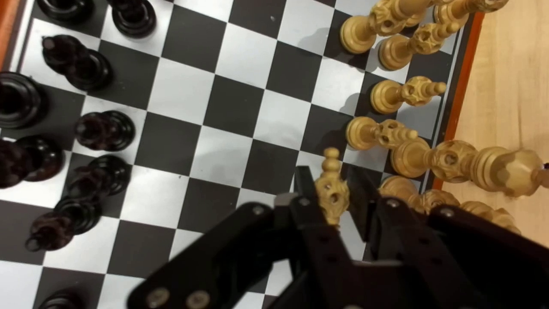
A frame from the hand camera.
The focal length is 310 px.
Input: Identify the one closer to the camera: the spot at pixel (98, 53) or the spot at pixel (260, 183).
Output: The spot at pixel (98, 53) is closer to the camera.
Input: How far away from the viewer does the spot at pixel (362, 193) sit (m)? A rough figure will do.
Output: I'd say 0.14 m.
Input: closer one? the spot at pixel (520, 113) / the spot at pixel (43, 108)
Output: Pretty sure it's the spot at pixel (43, 108).
